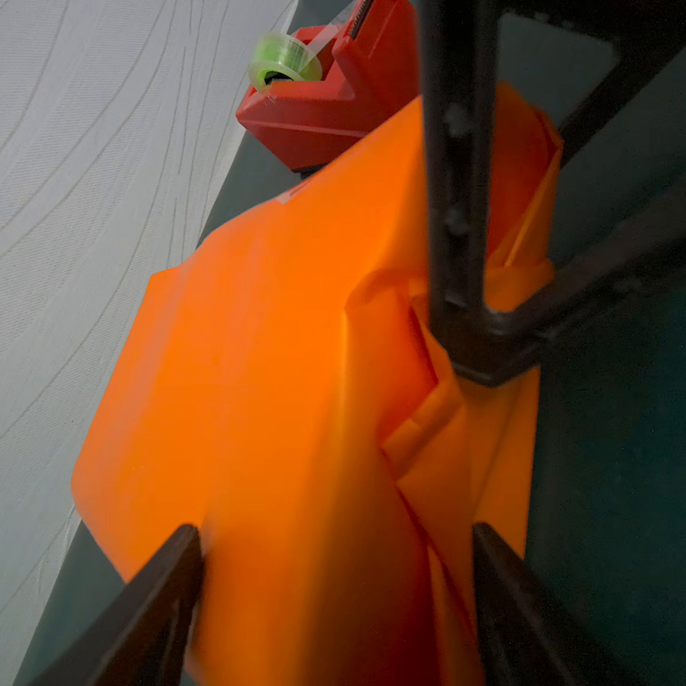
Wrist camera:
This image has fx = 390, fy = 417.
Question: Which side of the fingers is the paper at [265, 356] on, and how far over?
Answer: Left: 1.5 cm

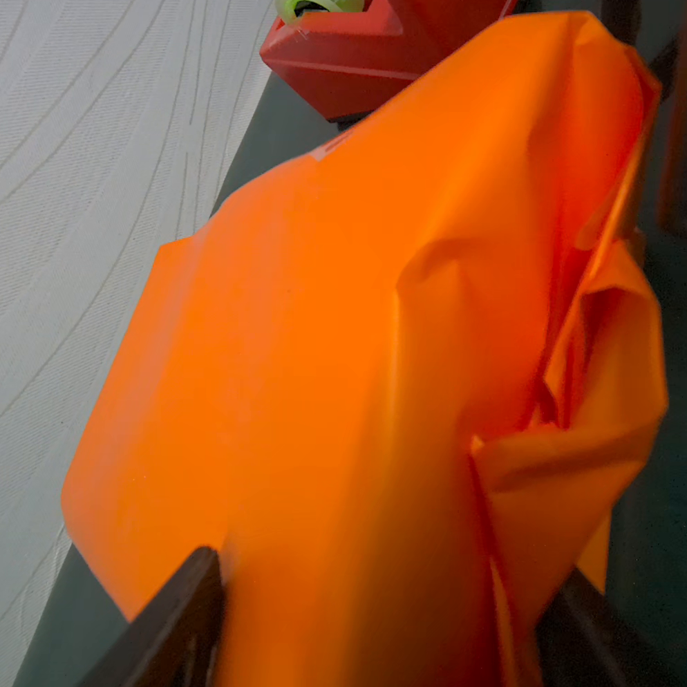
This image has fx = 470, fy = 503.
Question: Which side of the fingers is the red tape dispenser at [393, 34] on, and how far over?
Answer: Right: 1.4 cm

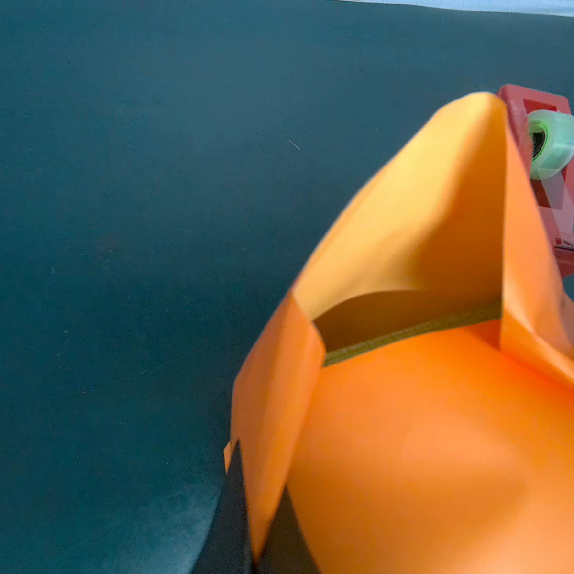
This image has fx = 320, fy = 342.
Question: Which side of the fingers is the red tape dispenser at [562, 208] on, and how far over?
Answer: Right: 23.7 cm

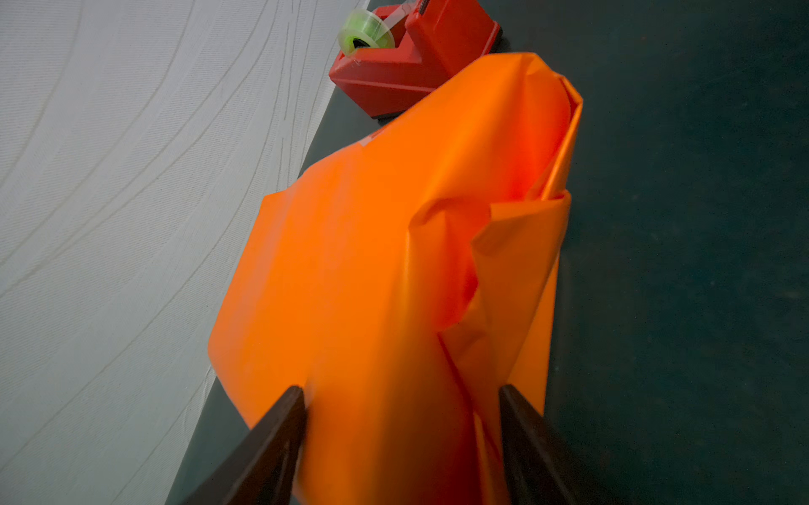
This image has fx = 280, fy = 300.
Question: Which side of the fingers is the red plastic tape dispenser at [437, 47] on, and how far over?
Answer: Right: 3.0 cm

